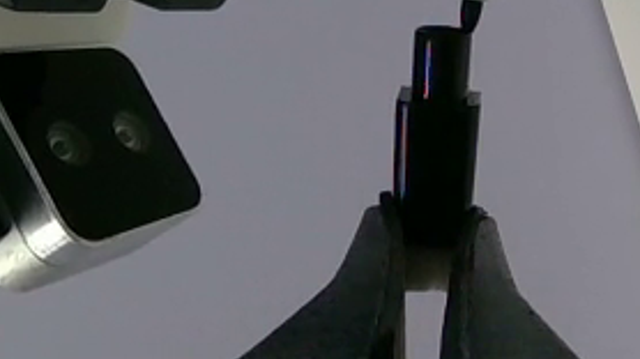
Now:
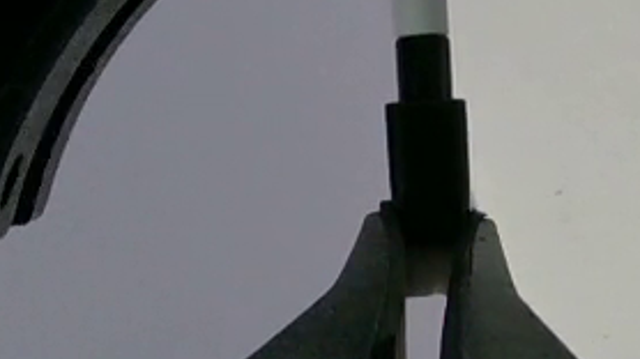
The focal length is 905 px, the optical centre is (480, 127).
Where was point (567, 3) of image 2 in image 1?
out of view
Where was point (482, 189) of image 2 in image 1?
out of view
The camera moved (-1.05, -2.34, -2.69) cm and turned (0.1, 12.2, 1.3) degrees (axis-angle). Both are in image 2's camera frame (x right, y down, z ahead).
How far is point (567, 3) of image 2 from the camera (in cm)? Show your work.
Same point in image 1: out of view, so can't triangulate
Depth ≈ 55.2 cm
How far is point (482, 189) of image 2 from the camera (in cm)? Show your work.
Same point in image 1: out of view, so can't triangulate
Depth ≈ 74.0 cm
